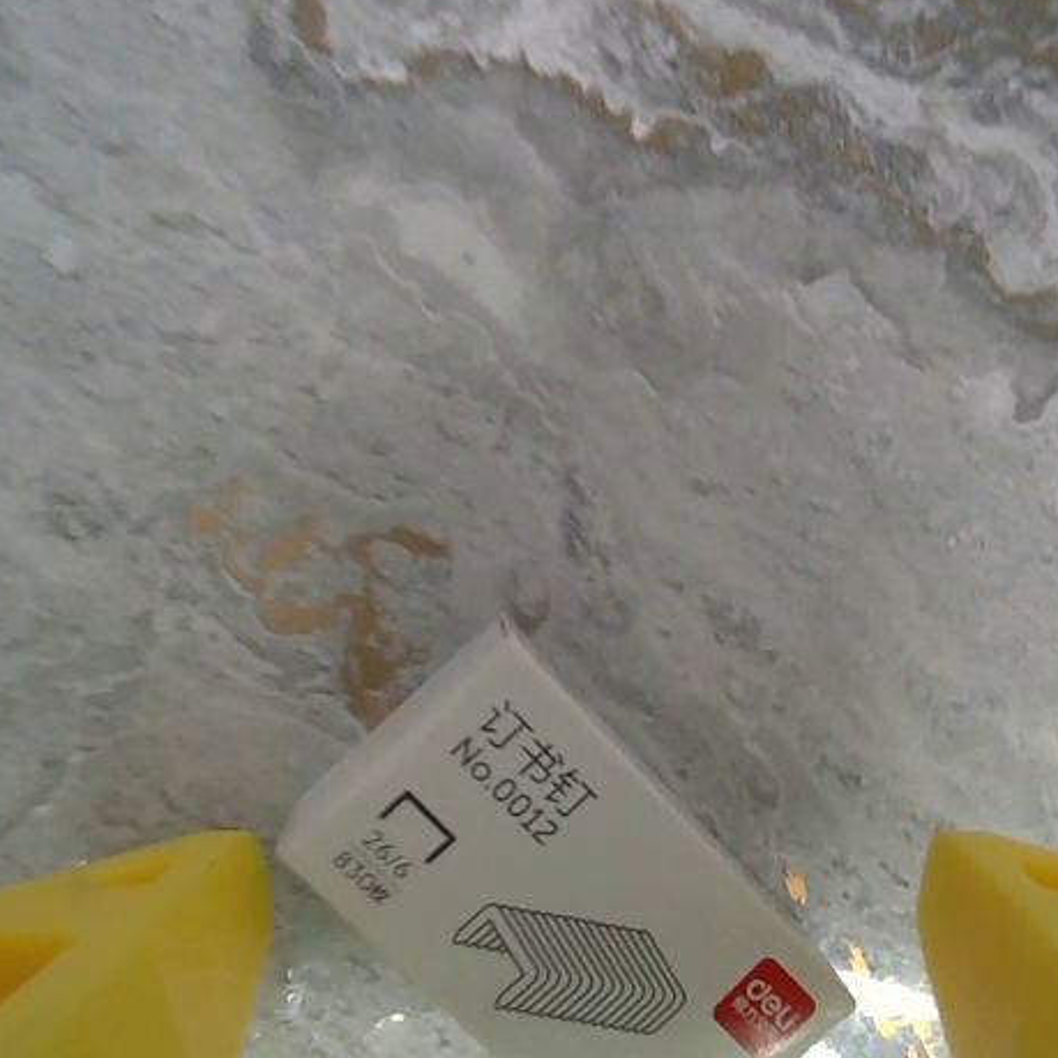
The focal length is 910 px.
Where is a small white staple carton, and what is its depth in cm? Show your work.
Position in the image: (570, 909)
Edge pixels: (456, 1017), (676, 807)
Apparent size = sqrt((676 - 456)**2 + (1017 - 807)**2) = 304 px
Actual size ~ 3.0 cm
Depth = focal length * actual size / apparent size = 910 * 3.0 / 304 = 9.0 cm
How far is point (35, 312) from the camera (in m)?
0.091
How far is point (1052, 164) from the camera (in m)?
0.105
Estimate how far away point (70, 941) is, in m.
0.068
